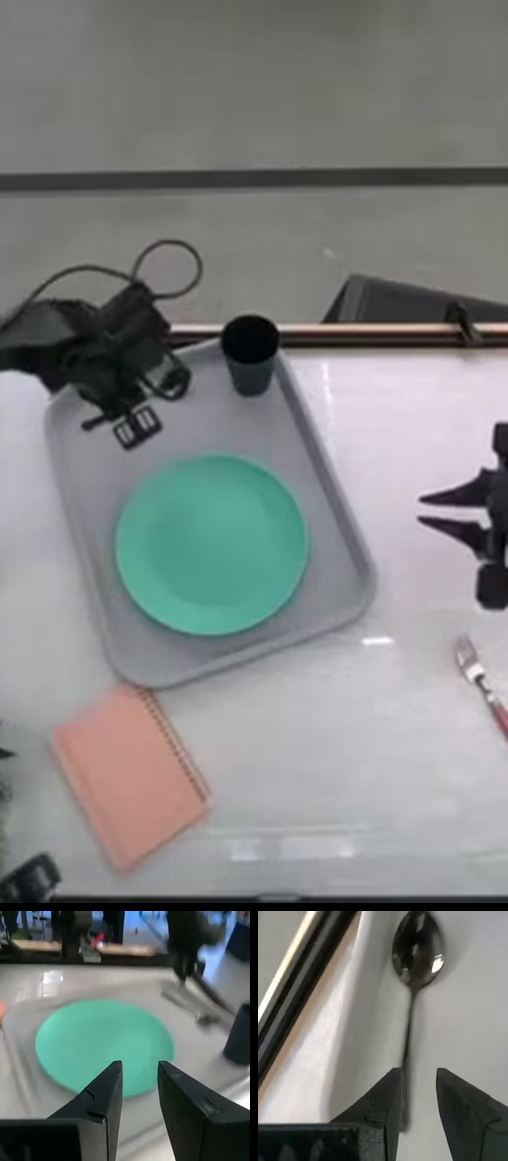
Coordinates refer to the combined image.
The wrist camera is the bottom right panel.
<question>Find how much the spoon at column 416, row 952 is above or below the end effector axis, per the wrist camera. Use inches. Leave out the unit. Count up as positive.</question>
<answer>+2.3</answer>
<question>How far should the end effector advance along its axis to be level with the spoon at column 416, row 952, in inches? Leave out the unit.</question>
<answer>3.8</answer>
